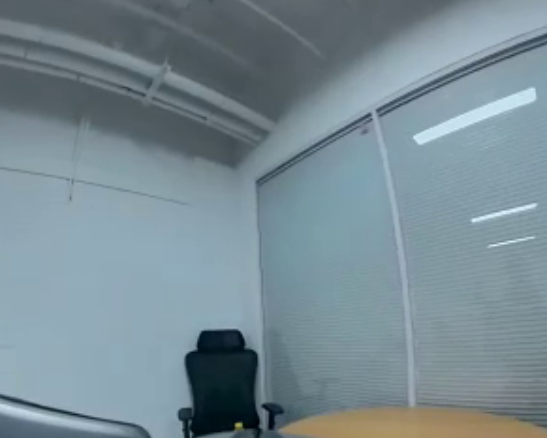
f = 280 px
In this photo, of the point at (171, 187) and the point at (455, 399), the more distant one is the point at (171, 187).
In the comparison between the point at (74, 185) and the point at (482, 405), the closer to the camera is the point at (482, 405).
Between the point at (21, 209) and the point at (243, 275), the one closer to the camera is the point at (21, 209).
The depth of the point at (294, 254) is 6.4 feet.
The actual distance between the point at (294, 254) and the point at (74, 185) is close to 5.3 feet.
Measured in 3D, the distance from the point at (21, 209) to the point at (243, 275) is 5.5 feet.
